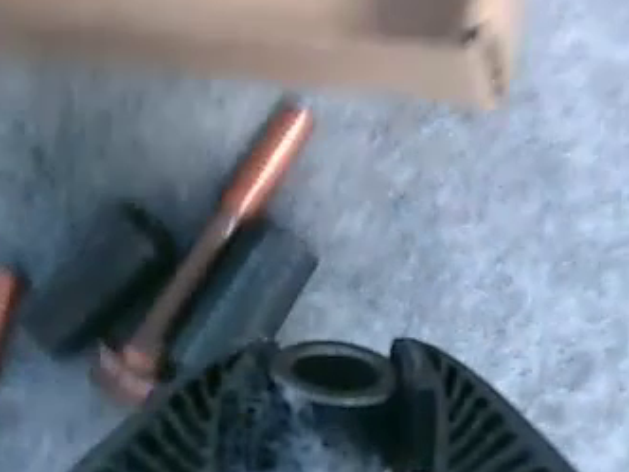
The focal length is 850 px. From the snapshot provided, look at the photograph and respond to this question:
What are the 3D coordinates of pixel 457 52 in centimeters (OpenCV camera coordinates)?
(2.3, -3.0, 13.5)

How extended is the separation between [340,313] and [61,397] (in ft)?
0.227

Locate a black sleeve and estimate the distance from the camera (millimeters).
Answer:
(334,368), 127 millimeters

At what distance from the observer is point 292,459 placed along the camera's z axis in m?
0.115

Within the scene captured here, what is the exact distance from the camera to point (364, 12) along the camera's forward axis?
7.45 inches

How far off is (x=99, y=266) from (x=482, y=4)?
0.103 m

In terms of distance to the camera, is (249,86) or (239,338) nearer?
(239,338)

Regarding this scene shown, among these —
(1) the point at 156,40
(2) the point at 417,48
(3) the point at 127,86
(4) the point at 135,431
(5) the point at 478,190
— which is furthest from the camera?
(3) the point at 127,86

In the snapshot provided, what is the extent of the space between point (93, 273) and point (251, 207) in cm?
3.7

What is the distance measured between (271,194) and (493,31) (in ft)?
0.241

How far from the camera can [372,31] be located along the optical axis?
18.9cm

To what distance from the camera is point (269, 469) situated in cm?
11.6

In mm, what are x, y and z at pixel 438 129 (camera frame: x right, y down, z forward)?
(27, -23, 186)

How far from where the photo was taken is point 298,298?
0.192 meters

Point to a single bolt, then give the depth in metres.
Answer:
[216, 243], 0.189 metres

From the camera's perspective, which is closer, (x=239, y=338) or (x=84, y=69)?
(x=239, y=338)

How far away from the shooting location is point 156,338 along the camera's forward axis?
188 mm

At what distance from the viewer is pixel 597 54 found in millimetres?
178

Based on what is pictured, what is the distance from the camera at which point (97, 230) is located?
7.59 inches
